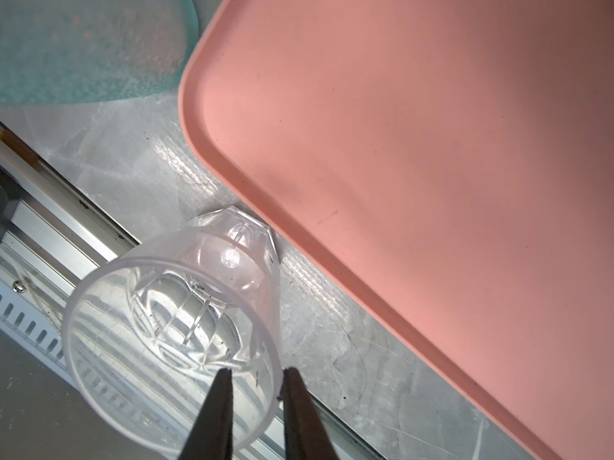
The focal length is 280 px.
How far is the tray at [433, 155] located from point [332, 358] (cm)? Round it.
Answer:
Approximately 14 cm.
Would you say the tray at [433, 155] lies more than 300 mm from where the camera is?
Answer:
No.
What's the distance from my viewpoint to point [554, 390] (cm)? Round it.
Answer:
Approximately 20 cm.
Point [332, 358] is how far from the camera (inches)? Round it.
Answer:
Approximately 8 in.
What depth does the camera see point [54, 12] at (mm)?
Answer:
Approximately 52 mm.
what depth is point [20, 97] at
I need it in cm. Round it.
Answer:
Approximately 6 cm.
